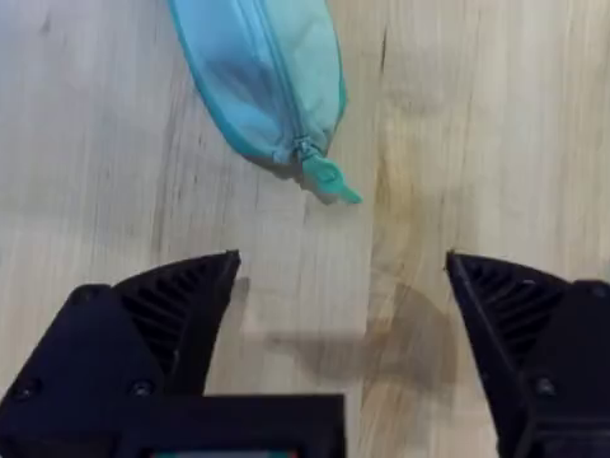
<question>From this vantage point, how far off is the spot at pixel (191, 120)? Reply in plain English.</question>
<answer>29.5 cm.</answer>
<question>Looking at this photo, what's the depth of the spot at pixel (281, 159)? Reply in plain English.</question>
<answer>The depth is 26.8 cm.</answer>
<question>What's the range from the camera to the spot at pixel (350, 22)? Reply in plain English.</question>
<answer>Maybe 31.3 cm.</answer>
